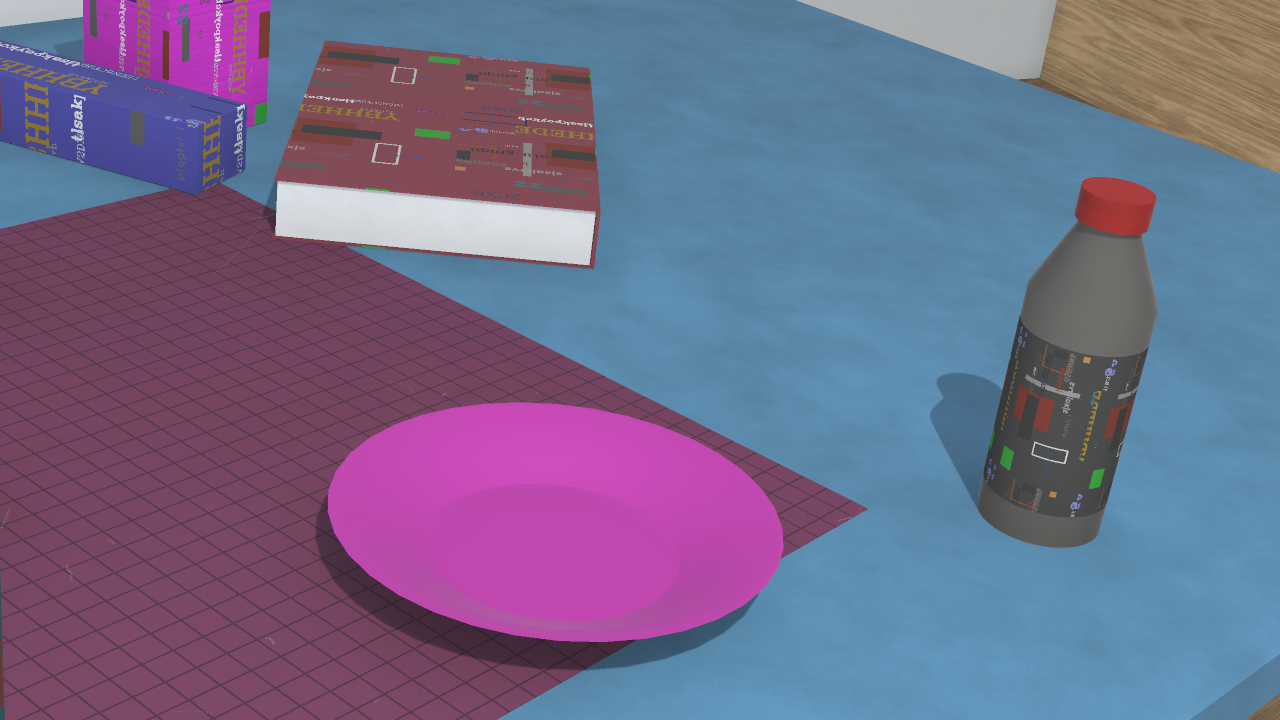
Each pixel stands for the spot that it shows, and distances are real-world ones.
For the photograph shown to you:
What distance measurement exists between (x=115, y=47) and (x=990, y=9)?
10.393 ft

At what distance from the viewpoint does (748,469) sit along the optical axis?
2.681 feet

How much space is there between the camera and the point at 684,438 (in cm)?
78.9

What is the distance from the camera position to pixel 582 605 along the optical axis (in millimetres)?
698

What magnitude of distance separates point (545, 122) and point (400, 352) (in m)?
0.264

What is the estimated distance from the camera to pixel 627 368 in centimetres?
89.3

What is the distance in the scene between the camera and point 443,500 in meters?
0.752

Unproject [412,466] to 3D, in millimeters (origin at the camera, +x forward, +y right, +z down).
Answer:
(756, -92, 43)

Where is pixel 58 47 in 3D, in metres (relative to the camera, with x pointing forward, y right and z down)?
(1.216, -0.379, -0.204)

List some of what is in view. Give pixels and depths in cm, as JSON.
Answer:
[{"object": "plate", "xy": [555, 522], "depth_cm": 74.9}, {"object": "book", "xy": [443, 157], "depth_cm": 102.3}]

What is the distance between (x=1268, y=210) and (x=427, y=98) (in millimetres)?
552

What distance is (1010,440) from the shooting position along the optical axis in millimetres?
782

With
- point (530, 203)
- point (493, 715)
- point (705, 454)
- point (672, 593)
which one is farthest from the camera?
point (530, 203)

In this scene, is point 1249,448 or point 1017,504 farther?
point 1249,448

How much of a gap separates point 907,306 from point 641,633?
0.396 metres

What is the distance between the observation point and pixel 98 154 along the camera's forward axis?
1033 millimetres

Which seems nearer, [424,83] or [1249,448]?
[1249,448]

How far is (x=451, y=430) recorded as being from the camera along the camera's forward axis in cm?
77.9
